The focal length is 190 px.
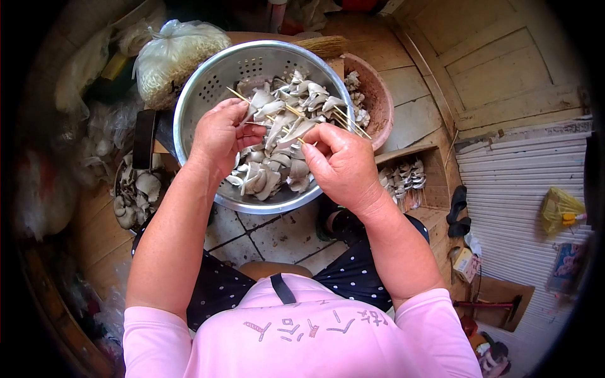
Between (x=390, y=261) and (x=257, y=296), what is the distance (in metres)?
0.241

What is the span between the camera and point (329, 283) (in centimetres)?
38.4

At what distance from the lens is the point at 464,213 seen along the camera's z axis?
3.212 ft

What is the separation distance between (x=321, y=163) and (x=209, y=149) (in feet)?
0.440

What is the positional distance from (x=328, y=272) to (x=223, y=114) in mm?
379

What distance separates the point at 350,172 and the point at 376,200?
0.051 metres

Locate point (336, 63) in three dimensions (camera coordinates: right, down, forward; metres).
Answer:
(0.095, -0.353, 0.501)

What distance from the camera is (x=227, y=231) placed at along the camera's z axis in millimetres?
671

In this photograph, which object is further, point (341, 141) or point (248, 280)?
point (248, 280)

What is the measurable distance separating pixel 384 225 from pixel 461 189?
113.5 centimetres

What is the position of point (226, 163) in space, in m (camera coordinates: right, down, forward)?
(-0.102, -0.023, 0.240)

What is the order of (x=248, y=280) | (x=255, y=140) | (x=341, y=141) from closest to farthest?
(x=341, y=141) → (x=255, y=140) → (x=248, y=280)

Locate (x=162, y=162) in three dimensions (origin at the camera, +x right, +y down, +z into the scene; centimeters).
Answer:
(-47.7, -6.4, 52.2)

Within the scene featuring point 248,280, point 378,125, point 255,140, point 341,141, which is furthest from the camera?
point 378,125

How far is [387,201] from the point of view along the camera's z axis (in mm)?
230

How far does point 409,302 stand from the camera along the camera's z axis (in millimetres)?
222

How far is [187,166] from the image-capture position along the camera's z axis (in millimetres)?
203

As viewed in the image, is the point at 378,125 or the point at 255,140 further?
the point at 378,125

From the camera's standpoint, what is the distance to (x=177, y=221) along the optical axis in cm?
18.5

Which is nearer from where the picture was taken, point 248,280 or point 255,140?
point 255,140

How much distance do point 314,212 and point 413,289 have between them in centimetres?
51.6

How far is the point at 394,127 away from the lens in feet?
2.752

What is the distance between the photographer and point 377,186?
227 mm
